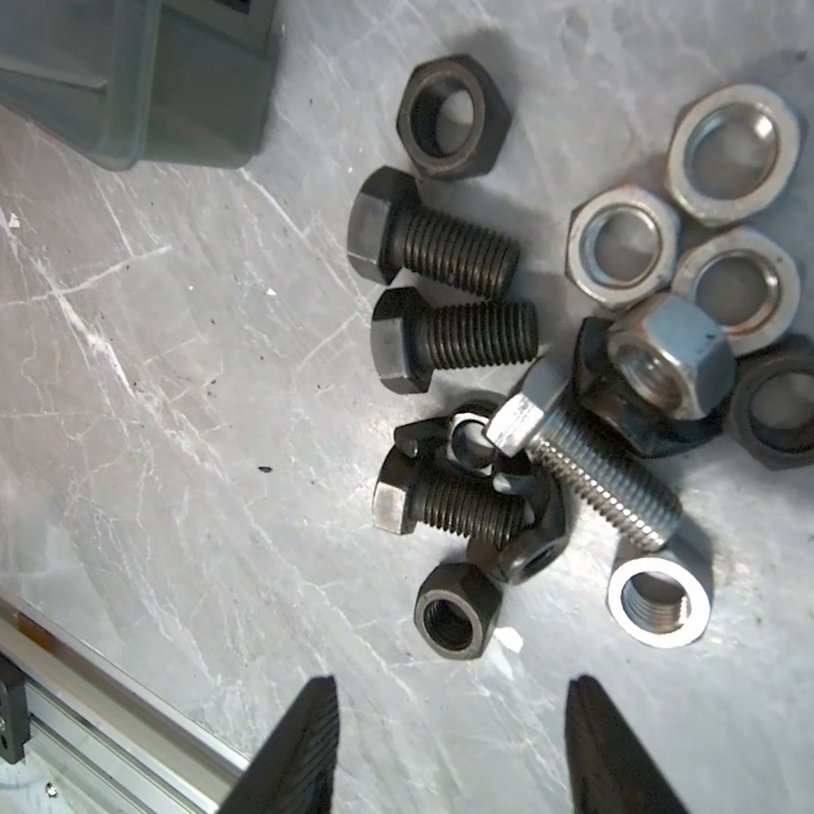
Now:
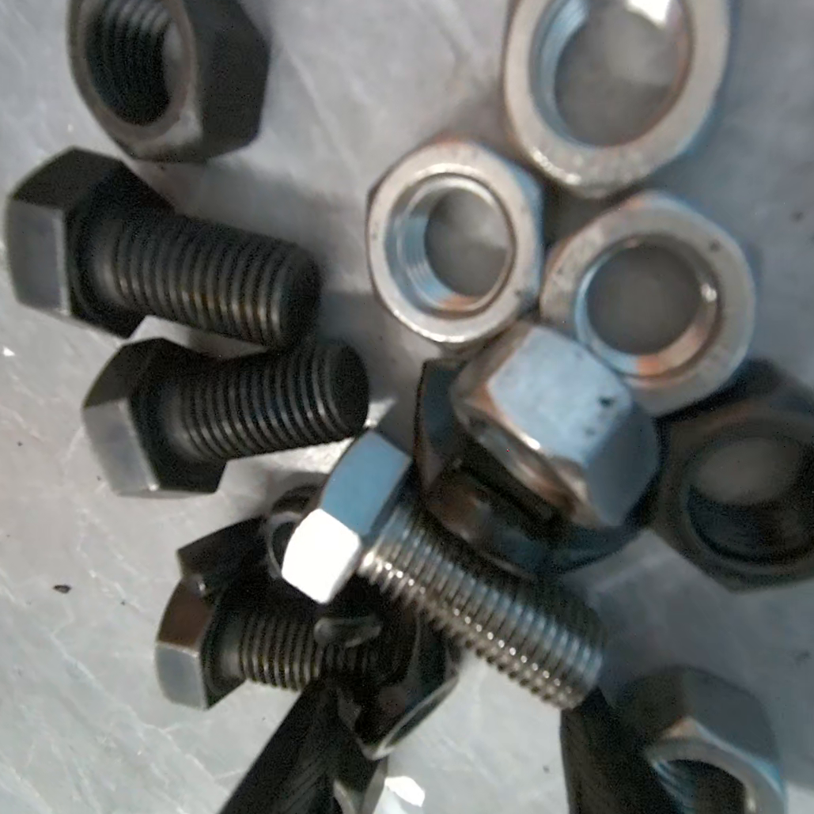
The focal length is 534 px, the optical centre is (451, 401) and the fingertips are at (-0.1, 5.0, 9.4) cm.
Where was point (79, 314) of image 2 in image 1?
[379, 264]
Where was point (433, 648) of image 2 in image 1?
[560, 508]
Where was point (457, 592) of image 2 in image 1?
[591, 463]
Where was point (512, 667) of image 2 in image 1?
[616, 518]
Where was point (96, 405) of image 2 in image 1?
[380, 320]
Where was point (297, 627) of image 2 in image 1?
[465, 492]
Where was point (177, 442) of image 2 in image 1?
[422, 351]
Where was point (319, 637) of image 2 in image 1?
[494, 486]
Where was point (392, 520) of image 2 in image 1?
[556, 412]
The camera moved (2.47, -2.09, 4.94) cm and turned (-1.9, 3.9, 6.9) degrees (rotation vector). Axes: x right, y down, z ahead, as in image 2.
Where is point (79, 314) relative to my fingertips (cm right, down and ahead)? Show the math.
Same point in image 1: (379, 264)
Lens distortion: small
Without the rotation = (379, 264) rotated by (1.9, -3.9, -6.9) degrees = (323, 255)
Shift in x = 323 - 79 = 244 px
Pixels from centre = 323 - 451 = -128 px
Depth = (focal length × move right - pixels from centre × move ahead) / shift = (534 × 2.47 - (-128) × 4.94) / 244 = (1318.98 - (-632.32)) / 244 = 1951.3 / 244 = 8.0 cm
Right of the camera = (x - centre x) × depth / focal length = (79 - 451) × 8.0 / 534 = -5.6 cm
Down from the camera = (y - centre y) × depth / focal length = (314 - 401) × 8.0 / 534 = -1.3 cm
From the fingertips = (right, down, depth) - fingertips = (-5.6, -1.3, 8.0) - (-0.1, 5.0, 9.4) = (-5.5, -6.3, -1.4) cm
Is that point where the fingertips would close? no
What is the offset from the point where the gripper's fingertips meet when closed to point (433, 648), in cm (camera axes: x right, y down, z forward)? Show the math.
Same point in image 1: (560, 508)
Lens distortion: small
Without the rotation = (560, 508) rotated by (1.9, -3.9, -6.9) degrees = (533, 477)
Shift in y = 477 - 648 = -171 px
Pixels from centre = 477 - 401 = 76 px
Depth = (focal length × move down - pixels from centre × move ahead) / shift = (534 × (-2.09) - 76 × 4.94) / (-171) = (-1116.06 - 375.44) / (-171) = -1491.5 / (-171) = 8.7 cm
Right of the camera ≈ -0.3 cm
Down from the camera ≈ 3.8 cm
From the fingertips = (right, down, depth) - fingertips = (-0.3, 3.8, 8.7) - (-0.1, 5.0, 9.4) = (-0.2, -1.2, -0.7) cm
Is that point where the fingertips would close? maybe
